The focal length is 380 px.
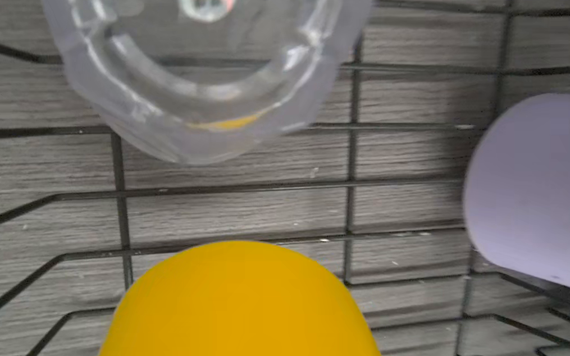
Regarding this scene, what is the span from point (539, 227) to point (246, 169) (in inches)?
5.20

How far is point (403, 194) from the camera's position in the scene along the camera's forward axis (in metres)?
0.222

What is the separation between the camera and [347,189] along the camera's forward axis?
208 millimetres

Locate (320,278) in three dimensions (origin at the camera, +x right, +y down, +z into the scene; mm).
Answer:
(9, 25, 97)

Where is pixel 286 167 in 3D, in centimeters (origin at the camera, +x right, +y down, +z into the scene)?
(0.0, -0.4, 19.5)

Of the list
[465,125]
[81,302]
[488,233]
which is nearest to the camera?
[81,302]

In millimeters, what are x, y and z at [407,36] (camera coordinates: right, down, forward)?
(61, -66, 212)

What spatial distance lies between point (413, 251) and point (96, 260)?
0.575 feet

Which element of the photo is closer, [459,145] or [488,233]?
[488,233]

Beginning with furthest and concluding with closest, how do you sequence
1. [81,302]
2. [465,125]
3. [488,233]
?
1. [465,125]
2. [488,233]
3. [81,302]

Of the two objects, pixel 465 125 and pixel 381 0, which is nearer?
pixel 381 0

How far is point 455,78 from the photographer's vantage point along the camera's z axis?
225mm

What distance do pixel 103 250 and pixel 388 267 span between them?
15.7 cm

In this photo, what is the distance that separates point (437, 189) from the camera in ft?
0.754

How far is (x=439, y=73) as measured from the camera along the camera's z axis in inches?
8.69

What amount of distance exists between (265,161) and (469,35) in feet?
0.418

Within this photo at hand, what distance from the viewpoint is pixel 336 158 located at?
20.5cm

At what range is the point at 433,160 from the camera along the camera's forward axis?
0.226 meters

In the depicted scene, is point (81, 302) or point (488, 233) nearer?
point (81, 302)

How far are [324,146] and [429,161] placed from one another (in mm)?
65

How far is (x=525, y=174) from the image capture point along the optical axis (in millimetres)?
186

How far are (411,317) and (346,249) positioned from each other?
6.5 cm

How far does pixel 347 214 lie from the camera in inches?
8.21
